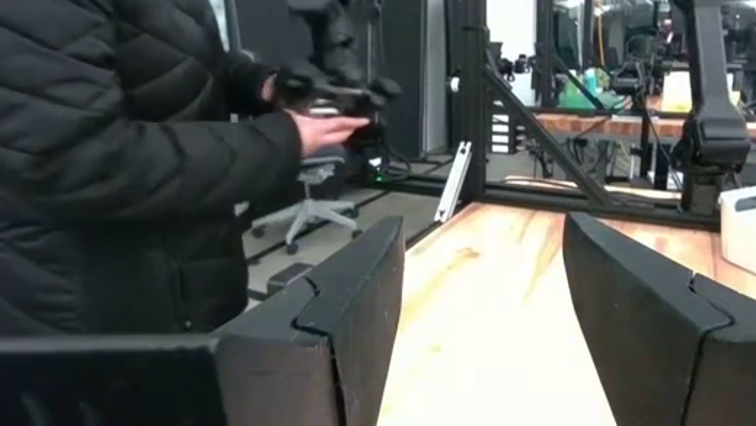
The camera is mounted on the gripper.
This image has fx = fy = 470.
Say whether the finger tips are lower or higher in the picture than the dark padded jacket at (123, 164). lower
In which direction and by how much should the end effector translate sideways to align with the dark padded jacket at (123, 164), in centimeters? left 30.8 cm
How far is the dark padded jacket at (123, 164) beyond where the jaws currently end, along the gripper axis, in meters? roughly 0.303 m
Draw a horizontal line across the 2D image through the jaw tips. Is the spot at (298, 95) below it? no
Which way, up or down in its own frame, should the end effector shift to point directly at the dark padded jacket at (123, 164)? down
